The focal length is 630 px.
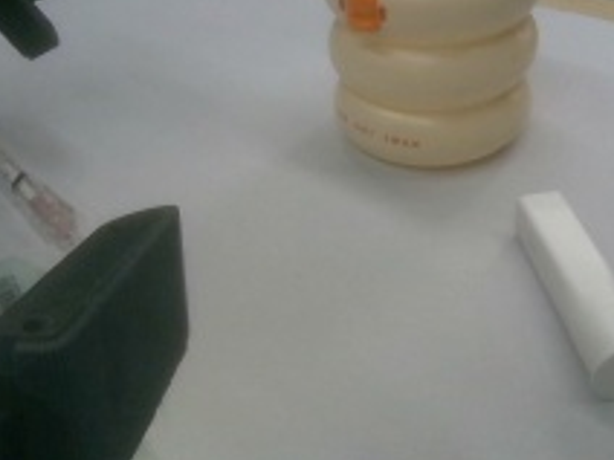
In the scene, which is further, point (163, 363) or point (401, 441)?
point (401, 441)

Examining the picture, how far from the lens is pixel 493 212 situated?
0.918 ft

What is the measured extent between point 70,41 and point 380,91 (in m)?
0.296

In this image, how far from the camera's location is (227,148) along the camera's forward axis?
34.5 cm

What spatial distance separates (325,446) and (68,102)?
296 millimetres

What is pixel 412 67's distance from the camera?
0.270 m

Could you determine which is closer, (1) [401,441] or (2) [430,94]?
(1) [401,441]

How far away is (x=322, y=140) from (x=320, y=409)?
0.168 m

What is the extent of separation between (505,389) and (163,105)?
26.9 cm

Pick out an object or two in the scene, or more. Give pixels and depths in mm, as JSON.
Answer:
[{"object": "white cylinder", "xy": [586, 293], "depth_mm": 208}, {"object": "cream ringed cup", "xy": [435, 39], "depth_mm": 259}, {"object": "pen", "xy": [27, 192], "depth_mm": 327}]

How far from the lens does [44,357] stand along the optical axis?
64mm

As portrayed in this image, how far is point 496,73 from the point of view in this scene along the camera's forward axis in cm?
27.2

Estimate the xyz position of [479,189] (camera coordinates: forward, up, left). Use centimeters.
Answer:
(29.3, 1.9, -8.2)

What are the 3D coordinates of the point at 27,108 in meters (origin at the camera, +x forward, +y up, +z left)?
(0.404, 0.076, 0.173)

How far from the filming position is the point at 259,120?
36.5cm

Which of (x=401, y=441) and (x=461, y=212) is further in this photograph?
(x=461, y=212)

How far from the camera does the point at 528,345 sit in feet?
0.728

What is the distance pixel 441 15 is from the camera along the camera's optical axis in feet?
0.827
